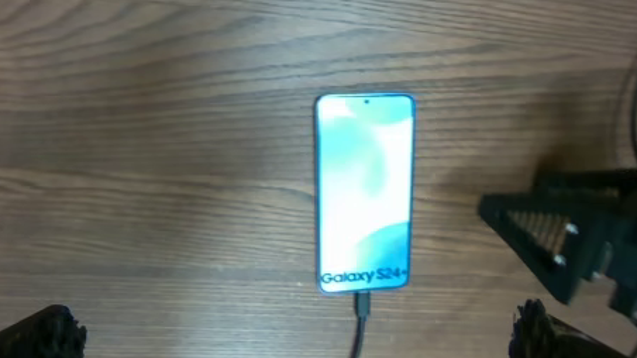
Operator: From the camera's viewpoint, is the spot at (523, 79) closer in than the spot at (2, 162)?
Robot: No.
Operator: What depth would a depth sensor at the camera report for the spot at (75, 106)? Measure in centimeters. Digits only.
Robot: 31.2
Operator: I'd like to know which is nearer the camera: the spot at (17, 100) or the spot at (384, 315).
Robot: spot at (17, 100)
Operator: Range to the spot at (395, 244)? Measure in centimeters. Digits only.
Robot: 37.1
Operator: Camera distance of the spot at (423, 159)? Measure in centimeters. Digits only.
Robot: 36.9
